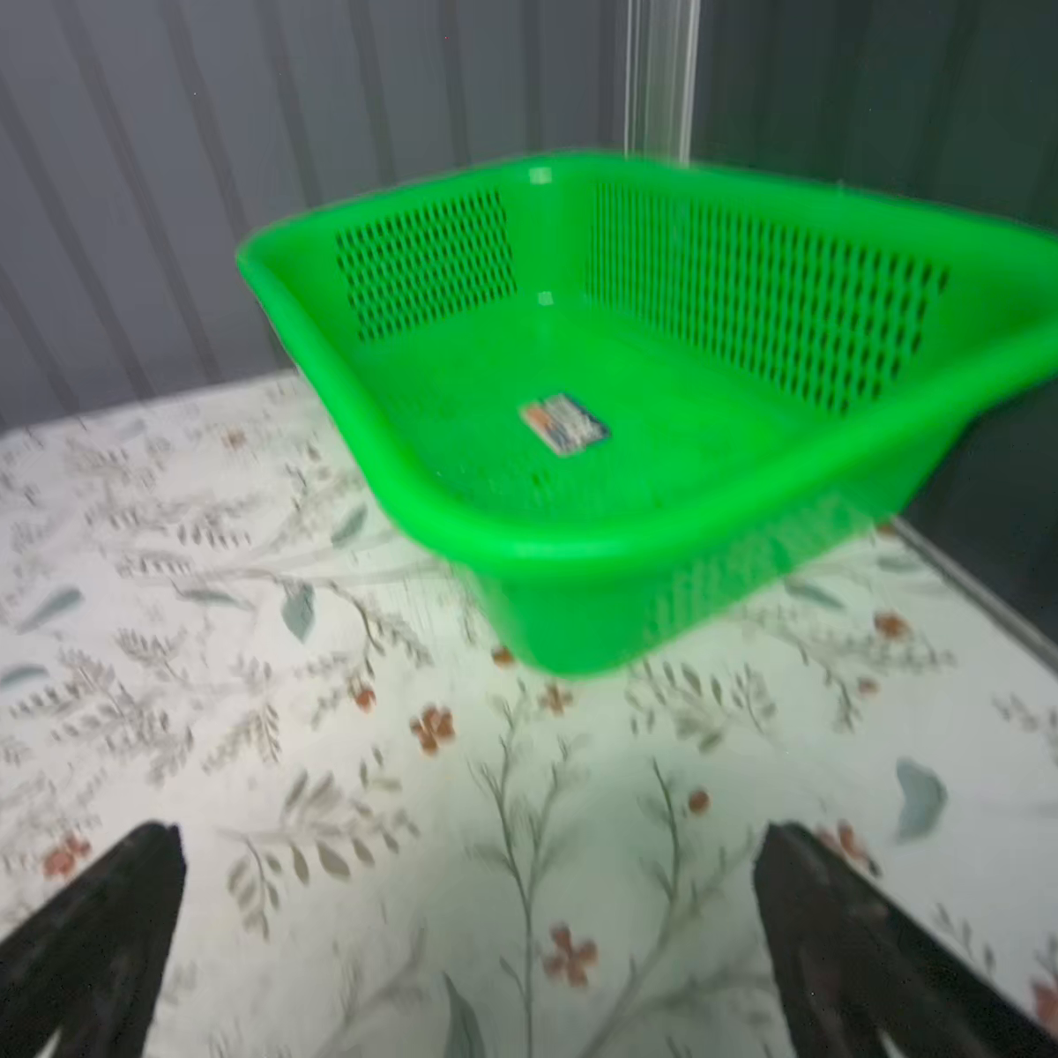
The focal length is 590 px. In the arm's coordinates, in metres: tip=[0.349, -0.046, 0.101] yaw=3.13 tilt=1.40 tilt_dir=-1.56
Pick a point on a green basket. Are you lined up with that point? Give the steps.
Green basket: at (780, 332)
Where the gripper would land if lowered straight down: (505, 1042)
Error right in the picture ≈ 0.163 m
Error up in the picture ≈ 0.257 m
Picture right, in the arm's axes = (cos(yaw), sin(yaw)) = (cos(3.13), sin(3.13)) = (-1.000, 0.012)
Picture up, in the arm's axes = (-sin(yaw), cos(yaw)) = (-0.012, -1.000)
Move = error right · picture right + error up · picture up = 0.163 · (-1.000, 0.012) + 0.257 · (-0.012, -1.000) = (-0.166, -0.255) m
Goal = tip + move = (0.349, -0.046) + (-0.166, -0.255) = (0.183, -0.301) m
Distance to move = √((-0.166)² + (-0.255)²) = 0.304 m
Lined up (within 0.02 m)? 0.304 ≥ 0.02, so no
